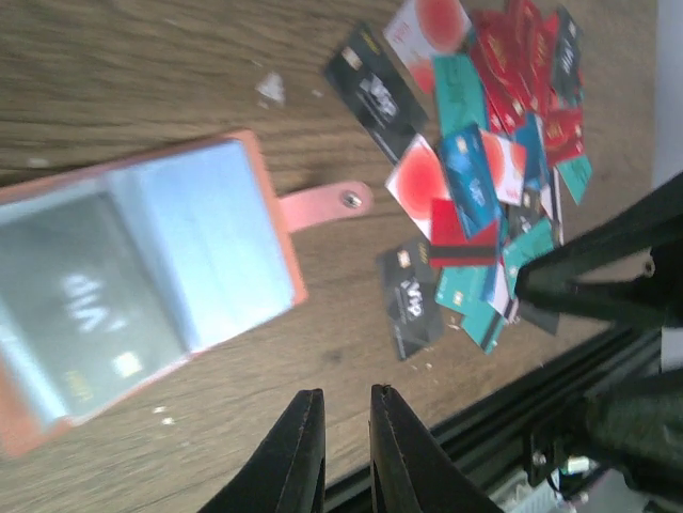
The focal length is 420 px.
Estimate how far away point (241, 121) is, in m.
0.229
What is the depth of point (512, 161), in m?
0.384
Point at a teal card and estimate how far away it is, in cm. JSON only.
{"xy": [461, 106], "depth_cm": 33.6}
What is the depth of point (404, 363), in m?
0.321
